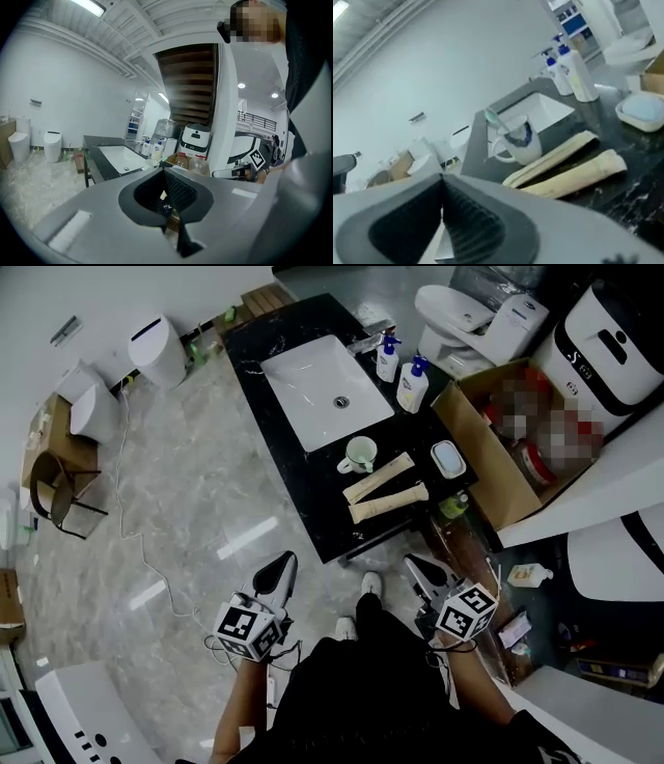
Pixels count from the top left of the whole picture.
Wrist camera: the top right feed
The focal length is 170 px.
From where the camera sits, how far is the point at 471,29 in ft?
7.667

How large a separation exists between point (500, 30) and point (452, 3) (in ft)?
3.042

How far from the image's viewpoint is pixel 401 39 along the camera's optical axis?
7.252 feet

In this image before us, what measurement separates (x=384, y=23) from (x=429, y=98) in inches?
56.52

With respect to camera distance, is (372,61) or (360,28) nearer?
(360,28)

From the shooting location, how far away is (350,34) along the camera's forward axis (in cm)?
168.4

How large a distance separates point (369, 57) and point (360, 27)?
23.66 inches

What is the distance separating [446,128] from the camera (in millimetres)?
2820

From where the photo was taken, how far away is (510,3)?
2.287m

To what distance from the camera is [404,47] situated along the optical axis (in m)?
2.264

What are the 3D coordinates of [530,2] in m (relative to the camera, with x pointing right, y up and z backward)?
(0.660, 2.045, -2.321)

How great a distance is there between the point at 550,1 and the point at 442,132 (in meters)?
3.125

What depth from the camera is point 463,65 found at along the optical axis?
98.77 inches

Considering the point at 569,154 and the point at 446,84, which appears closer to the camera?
the point at 569,154

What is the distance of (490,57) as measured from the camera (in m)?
2.524

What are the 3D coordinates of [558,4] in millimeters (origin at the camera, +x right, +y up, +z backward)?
(1294, 2236, -2639)

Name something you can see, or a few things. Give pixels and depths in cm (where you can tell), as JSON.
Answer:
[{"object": "toothbrush", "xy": [493, 123]}, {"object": "cup", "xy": [519, 136], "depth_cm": 35.3}]

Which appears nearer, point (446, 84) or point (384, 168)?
point (384, 168)
